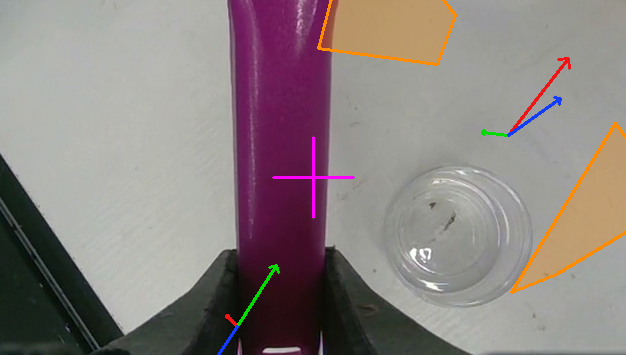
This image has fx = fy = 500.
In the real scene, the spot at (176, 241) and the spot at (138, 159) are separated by 7 centimeters, point to point.
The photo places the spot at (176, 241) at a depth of 36 centimeters.
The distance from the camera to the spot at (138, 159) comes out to 37 centimeters.
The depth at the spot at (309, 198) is 11 centimeters.
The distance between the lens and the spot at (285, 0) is 10 centimeters.
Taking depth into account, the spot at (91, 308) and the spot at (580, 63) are 39 centimeters apart.
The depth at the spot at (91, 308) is 36 centimeters.
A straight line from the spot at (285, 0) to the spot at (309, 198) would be 4 centimeters long.
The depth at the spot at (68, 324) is 36 centimeters.
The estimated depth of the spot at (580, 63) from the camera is 35 centimeters.
